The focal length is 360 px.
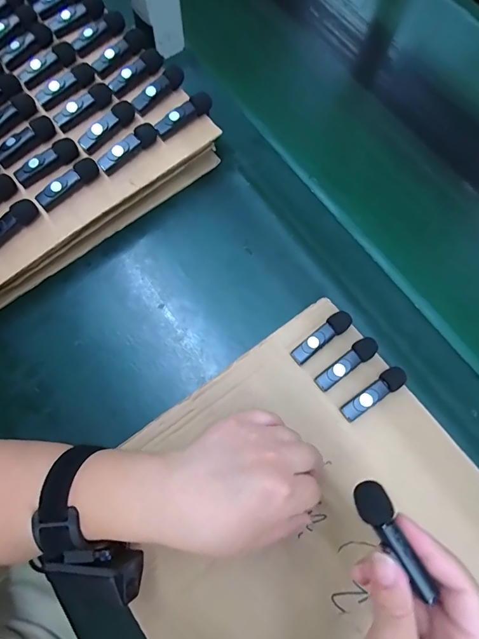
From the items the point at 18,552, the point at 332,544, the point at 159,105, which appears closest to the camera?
the point at 18,552

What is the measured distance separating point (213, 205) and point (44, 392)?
25.4 centimetres

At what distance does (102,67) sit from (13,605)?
1.738 feet

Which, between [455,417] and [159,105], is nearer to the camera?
[455,417]

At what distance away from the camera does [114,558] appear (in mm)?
260

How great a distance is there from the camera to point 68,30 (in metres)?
0.395

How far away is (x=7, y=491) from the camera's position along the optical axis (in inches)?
10.41

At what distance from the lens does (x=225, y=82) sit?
0.456m

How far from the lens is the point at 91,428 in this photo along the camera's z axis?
0.332 meters

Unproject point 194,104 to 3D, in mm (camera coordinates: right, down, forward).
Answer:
(-45, -212, 358)

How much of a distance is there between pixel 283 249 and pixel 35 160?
9.94 inches

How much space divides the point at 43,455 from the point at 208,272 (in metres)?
0.217

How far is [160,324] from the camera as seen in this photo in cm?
36.0

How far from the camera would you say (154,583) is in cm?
29.5

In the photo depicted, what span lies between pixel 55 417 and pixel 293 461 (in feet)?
0.739

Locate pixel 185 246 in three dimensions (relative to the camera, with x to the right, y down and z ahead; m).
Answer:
(-0.057, -0.078, 0.386)

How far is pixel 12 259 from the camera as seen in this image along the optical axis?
337 mm

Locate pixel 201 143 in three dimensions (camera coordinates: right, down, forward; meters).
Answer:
(-0.038, -0.179, 0.369)

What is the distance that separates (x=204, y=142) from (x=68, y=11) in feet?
0.711

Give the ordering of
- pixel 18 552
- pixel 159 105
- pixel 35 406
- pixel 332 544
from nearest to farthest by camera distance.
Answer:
pixel 18 552
pixel 332 544
pixel 35 406
pixel 159 105

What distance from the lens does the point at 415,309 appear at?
37.0 cm

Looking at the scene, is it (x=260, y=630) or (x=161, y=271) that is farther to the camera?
(x=161, y=271)
